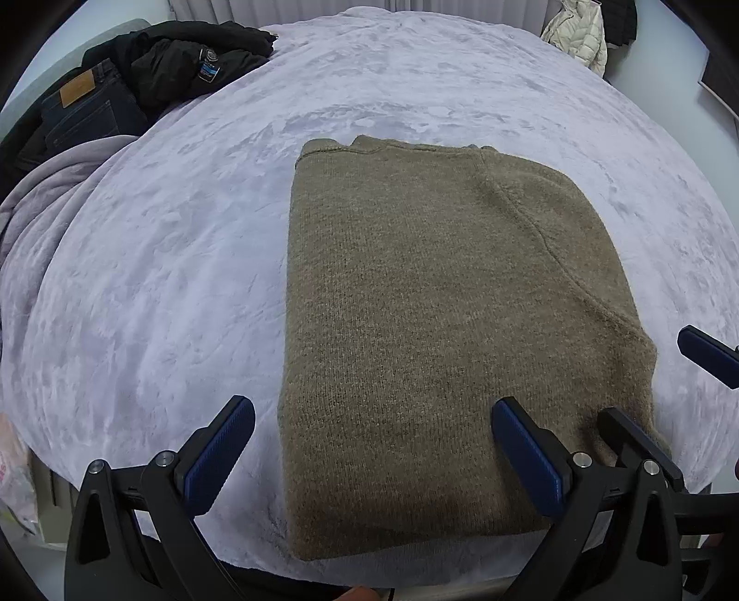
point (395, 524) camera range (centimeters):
8.5
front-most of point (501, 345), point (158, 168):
point (501, 345)
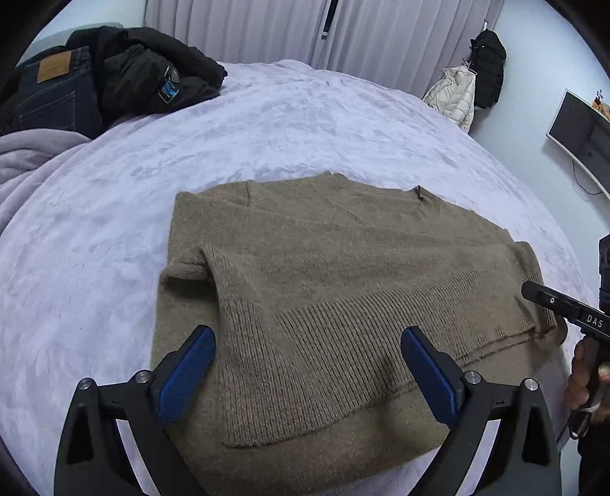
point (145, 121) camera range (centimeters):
34.4
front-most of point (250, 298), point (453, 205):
point (250, 298)
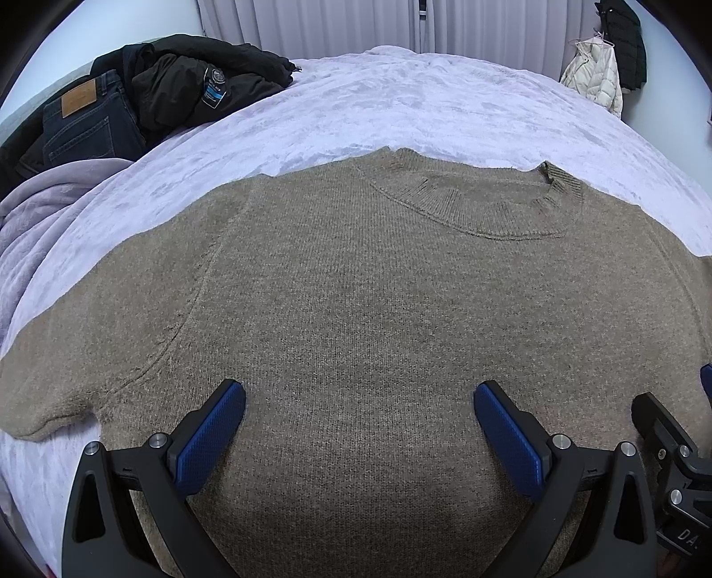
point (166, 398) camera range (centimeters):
9.3
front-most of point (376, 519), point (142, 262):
point (376, 519)
